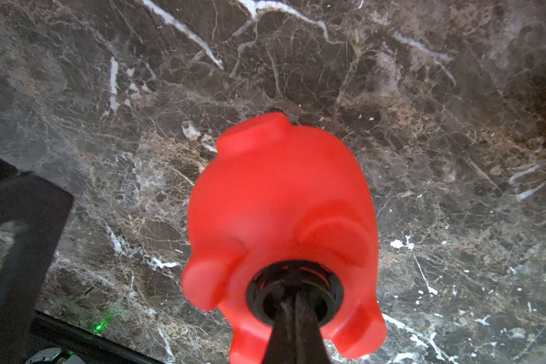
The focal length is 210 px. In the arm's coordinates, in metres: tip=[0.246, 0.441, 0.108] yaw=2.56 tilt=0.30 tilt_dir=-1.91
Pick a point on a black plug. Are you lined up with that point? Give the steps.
Black plug: at (335, 288)
Spot straight below the gripper: (304, 225)
Offset right in the picture ≈ 0.017 m
Offset up in the picture ≈ 0.009 m, ignoring height (the point only appears below the landing spot because of the viewpoint)
Picture right, in the arm's axes = (cos(yaw), sin(yaw)) = (cos(2.56), sin(2.56)) = (-0.836, 0.549)
Picture up, in the arm's axes = (-sin(yaw), cos(yaw)) = (-0.549, -0.836)
Move = offset right · picture right + offset up · picture up = 0.017 · (-0.836, 0.549) + 0.009 · (-0.549, -0.836) = (-0.019, 0.002) m
Goal = tip + move = (0.246, 0.441) + (-0.019, 0.002) = (0.227, 0.443) m
Length of the move = √((-0.019)² + 0.002²) = 0.019 m
Lined up (within 0.02 m)? 0.019 < 0.02, so yes
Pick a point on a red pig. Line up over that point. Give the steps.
Red pig: at (282, 205)
Spot straight below the gripper: (304, 225)
Offset right in the picture ≈ -0.006 m
Offset up in the picture ≈ 0.044 m
Picture right, in the arm's axes = (cos(yaw), sin(yaw)) = (cos(2.56), sin(2.56)) = (-0.836, 0.549)
Picture up, in the arm's axes = (-sin(yaw), cos(yaw)) = (-0.549, -0.836)
Move = offset right · picture right + offset up · picture up = -0.006 · (-0.836, 0.549) + 0.044 · (-0.549, -0.836) = (-0.019, -0.040) m
Goal = tip + move = (0.246, 0.441) + (-0.019, -0.040) = (0.227, 0.401) m
Length of the move = √((-0.019)² + (-0.040)²) = 0.044 m
Lined up to begin with (within 0.02 m)? 0.044 ≥ 0.02, so no
